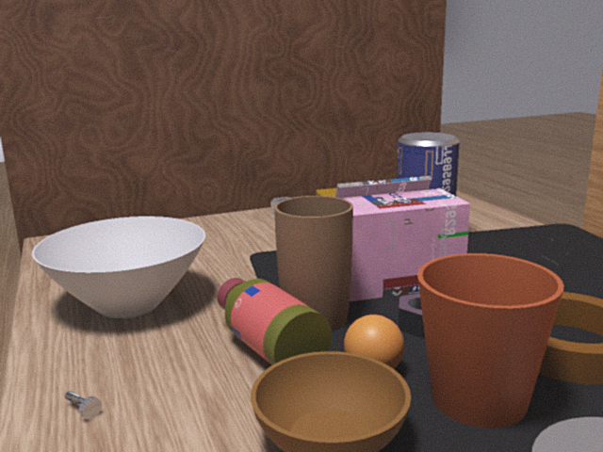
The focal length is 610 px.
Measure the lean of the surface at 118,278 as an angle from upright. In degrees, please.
About 27 deg
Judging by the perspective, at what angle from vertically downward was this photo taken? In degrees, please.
About 72 deg
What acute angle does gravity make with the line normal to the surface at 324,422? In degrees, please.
About 0 deg
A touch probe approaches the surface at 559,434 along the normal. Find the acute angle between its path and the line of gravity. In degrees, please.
About 0 deg
